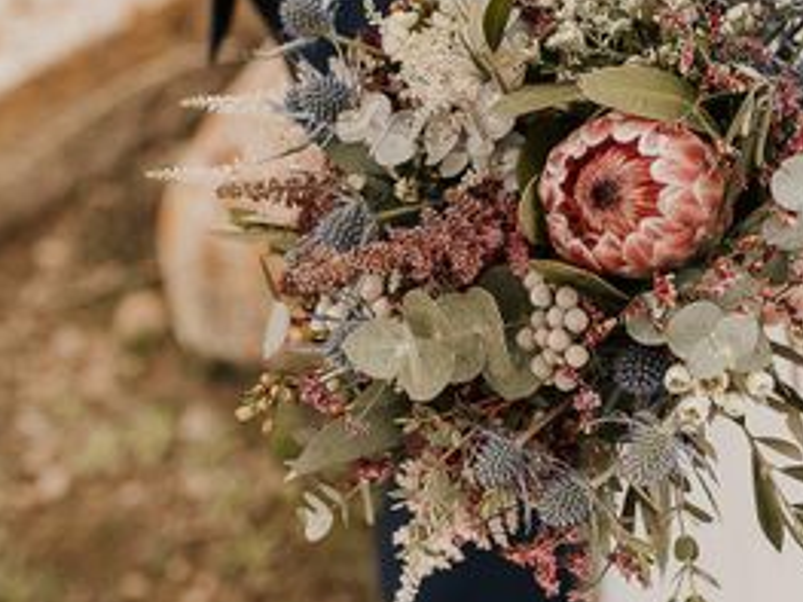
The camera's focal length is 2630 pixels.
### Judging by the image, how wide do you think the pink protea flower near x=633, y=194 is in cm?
7.5

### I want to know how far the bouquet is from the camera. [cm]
106.8

